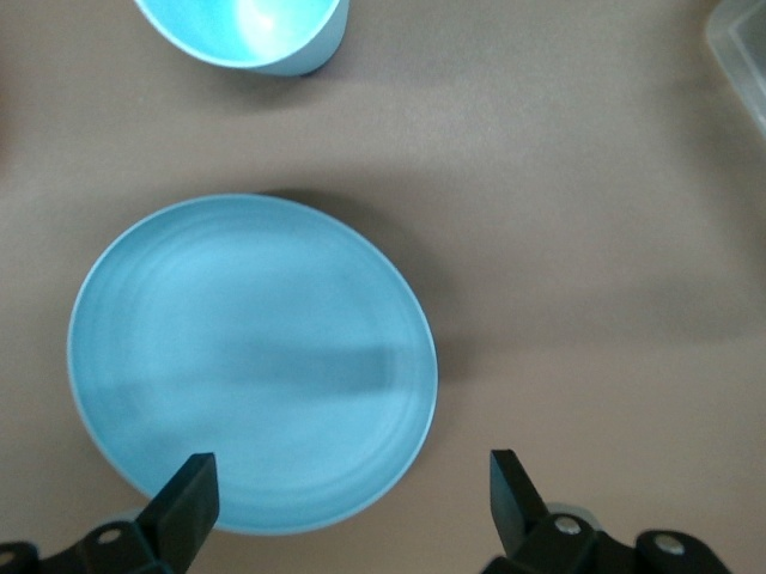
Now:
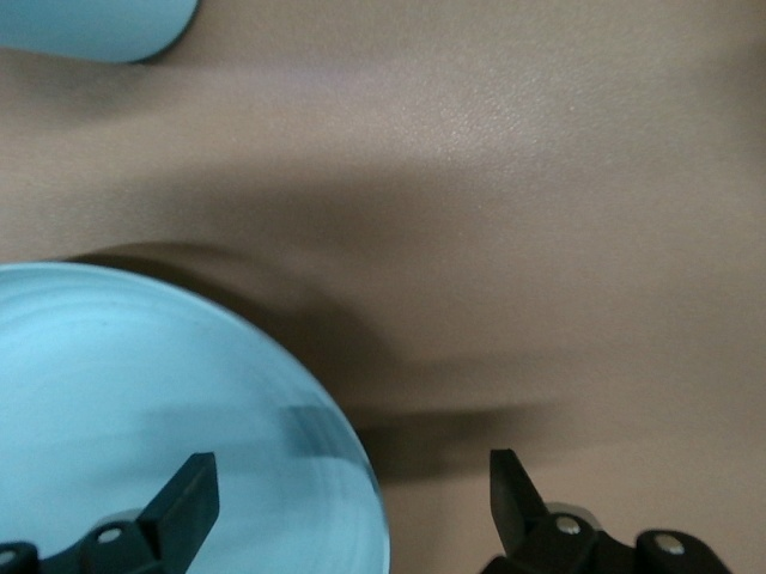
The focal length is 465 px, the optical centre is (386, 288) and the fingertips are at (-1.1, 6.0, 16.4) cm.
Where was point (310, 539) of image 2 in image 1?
[377, 401]
